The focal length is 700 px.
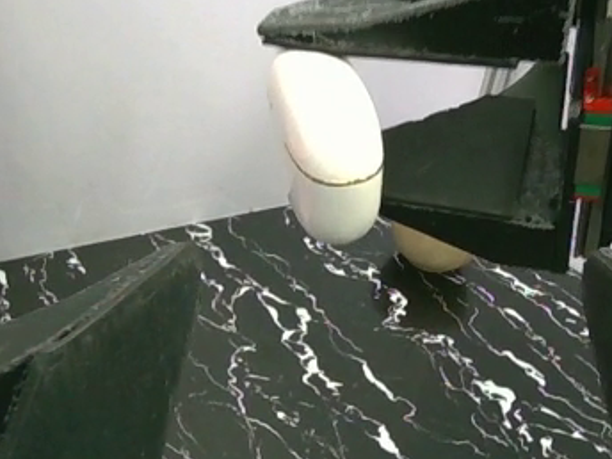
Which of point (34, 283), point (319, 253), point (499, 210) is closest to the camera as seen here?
point (499, 210)

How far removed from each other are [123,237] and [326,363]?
0.861 ft

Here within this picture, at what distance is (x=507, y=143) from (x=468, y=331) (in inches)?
19.91

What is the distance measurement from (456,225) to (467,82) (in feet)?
2.575

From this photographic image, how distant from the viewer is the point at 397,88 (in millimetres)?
864

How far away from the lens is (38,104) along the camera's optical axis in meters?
0.624

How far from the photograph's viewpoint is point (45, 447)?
0.093m

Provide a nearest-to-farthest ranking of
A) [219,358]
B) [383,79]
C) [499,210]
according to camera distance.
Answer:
[499,210]
[219,358]
[383,79]

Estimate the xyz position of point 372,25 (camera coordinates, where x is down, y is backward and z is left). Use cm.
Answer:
(-5.0, -16.8, -1.6)

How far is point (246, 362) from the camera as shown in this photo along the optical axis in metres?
0.609

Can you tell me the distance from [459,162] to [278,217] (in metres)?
0.624

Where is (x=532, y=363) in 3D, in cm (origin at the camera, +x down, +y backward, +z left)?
(13.0, -65.7, -21.8)

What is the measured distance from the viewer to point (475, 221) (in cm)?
19.3

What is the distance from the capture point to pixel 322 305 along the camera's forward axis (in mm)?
693

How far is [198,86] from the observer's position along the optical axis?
0.701 meters

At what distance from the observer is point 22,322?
4.19 inches

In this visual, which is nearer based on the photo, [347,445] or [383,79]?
[347,445]

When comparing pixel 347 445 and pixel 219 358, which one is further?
pixel 219 358

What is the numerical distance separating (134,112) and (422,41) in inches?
21.73

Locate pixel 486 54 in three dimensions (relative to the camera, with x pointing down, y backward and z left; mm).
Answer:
(-42, -160, -43)

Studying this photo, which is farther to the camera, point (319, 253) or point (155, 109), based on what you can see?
point (319, 253)

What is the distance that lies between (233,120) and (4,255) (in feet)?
0.829

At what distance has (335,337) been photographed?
0.652 m
